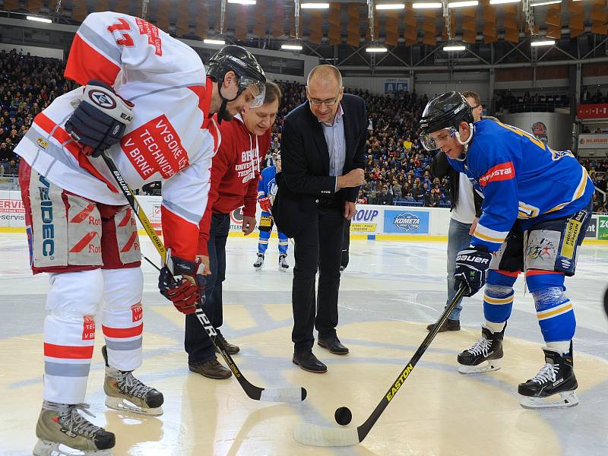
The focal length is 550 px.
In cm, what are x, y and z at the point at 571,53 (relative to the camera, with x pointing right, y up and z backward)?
(1108, 723, -2291)

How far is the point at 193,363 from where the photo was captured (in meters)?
2.54

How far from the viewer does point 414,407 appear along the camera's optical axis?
86.9 inches

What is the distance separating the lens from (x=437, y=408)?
7.25 feet

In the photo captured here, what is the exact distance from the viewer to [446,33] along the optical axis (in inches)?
827

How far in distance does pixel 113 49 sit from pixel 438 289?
4.19 metres

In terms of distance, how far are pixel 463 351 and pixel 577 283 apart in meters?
3.40

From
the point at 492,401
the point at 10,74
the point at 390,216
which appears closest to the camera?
the point at 492,401

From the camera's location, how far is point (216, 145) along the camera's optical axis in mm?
2039

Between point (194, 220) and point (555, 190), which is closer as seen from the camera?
point (194, 220)

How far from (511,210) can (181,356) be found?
5.66 feet

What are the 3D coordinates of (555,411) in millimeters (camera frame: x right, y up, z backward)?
(1025, -747, -2248)

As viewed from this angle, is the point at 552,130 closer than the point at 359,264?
No

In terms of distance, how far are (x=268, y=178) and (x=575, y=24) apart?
17.5 meters

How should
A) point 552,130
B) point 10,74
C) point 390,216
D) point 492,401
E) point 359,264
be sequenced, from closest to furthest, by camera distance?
1. point 492,401
2. point 359,264
3. point 390,216
4. point 10,74
5. point 552,130

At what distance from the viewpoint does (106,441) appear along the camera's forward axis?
1680 mm

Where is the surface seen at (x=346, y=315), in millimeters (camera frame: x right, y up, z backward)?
(305, -630, -3996)

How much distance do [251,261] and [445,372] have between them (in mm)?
4623

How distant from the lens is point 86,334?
169cm

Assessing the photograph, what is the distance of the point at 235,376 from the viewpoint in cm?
235

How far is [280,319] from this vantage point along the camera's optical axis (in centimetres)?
374

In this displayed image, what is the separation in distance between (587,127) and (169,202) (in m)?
25.3

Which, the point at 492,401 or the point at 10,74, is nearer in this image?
the point at 492,401
